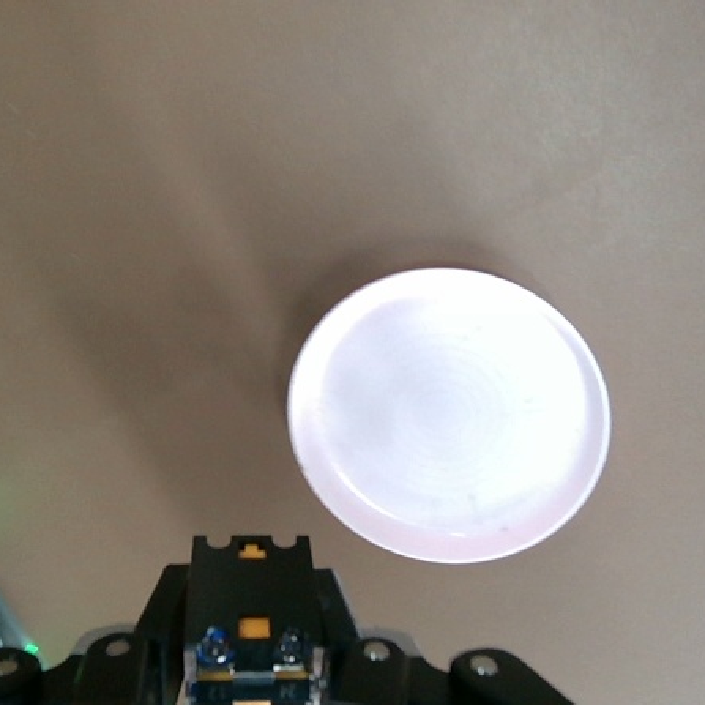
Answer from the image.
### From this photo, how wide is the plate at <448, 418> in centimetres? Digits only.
18.6

